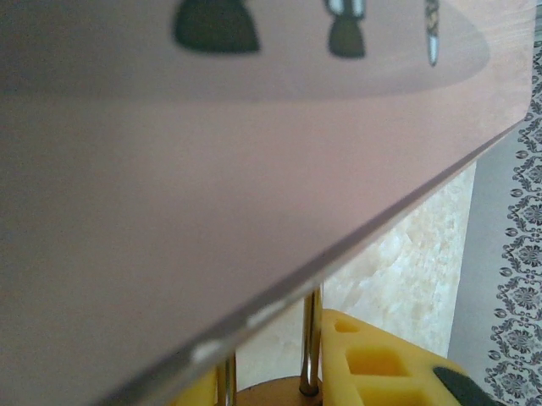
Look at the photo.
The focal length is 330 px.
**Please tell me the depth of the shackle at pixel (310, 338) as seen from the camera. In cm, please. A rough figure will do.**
Roughly 8 centimeters.

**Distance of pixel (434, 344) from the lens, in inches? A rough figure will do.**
Roughly 15 inches.

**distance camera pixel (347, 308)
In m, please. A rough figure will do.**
Roughly 0.22 meters.

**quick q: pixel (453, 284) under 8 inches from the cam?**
No.

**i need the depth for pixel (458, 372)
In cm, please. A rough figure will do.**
Roughly 6 centimeters.

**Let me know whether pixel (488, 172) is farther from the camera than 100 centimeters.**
No.

